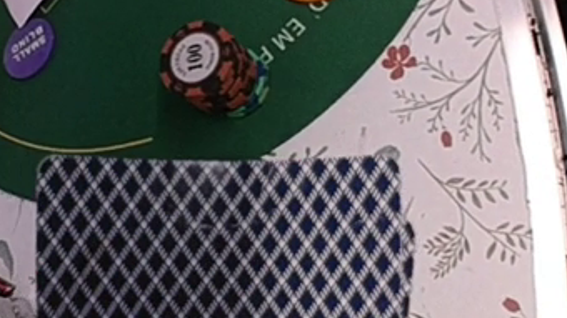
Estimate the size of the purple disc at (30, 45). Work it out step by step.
Actual size ≈ 4.5 cm
Edges: (14, 77), (43, 21)
Size in pixels = √((43 - 14)² + (77 - 21)²) = 63 px
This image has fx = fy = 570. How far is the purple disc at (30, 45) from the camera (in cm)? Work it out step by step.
Depth = focal length × actual size / size in pixels = 570 × 4.5 / 63 = 40.7 cm
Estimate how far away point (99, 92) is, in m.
0.357
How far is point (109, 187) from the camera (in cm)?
8.1
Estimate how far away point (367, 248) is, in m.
0.079
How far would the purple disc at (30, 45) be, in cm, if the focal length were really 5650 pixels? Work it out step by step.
Depth = focal length × actual size / size in pixels = 5650 × 4.5 / 63 = 403.6 cm
